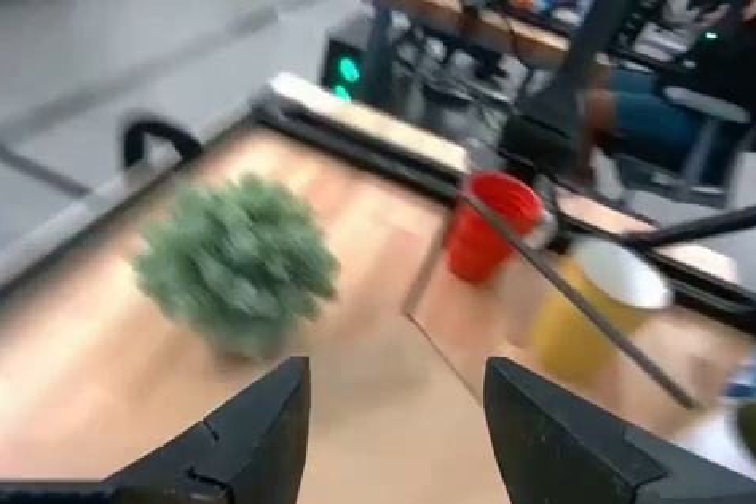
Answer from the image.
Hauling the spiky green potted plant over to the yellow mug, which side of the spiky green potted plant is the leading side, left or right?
Right.
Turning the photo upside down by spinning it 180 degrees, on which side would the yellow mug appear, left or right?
Left.
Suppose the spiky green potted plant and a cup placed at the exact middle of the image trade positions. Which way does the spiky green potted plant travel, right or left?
Right.
